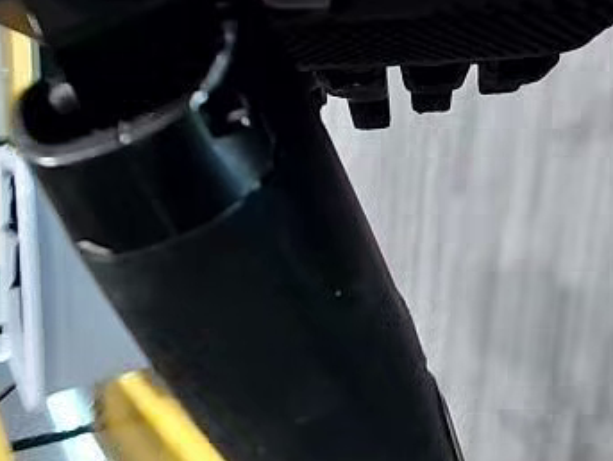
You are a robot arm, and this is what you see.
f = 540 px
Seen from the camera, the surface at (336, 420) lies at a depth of 89 mm.
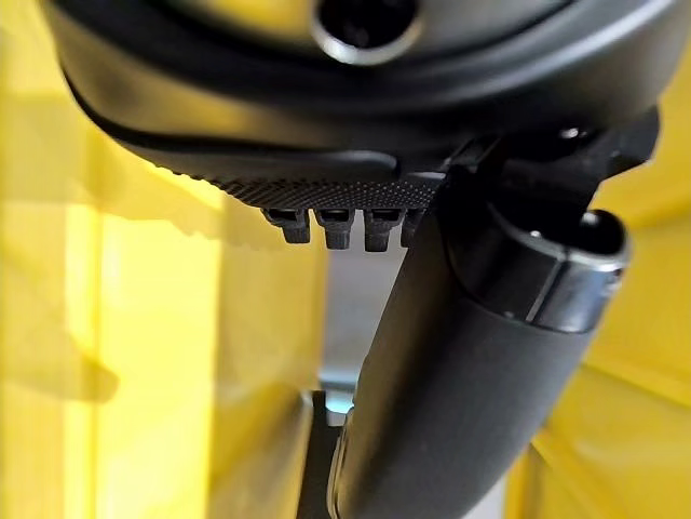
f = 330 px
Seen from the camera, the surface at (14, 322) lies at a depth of 119 mm.
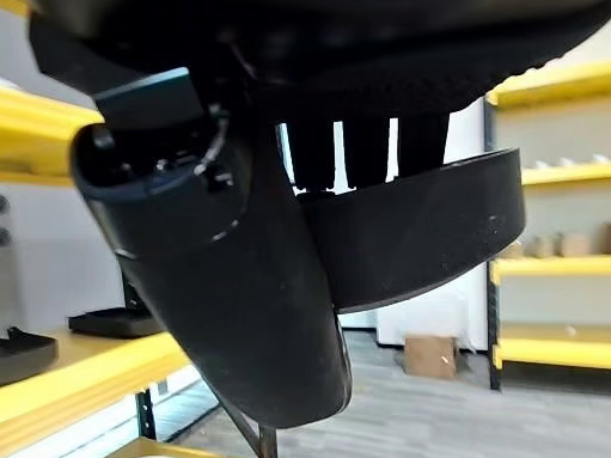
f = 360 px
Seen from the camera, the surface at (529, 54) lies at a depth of 63 mm.
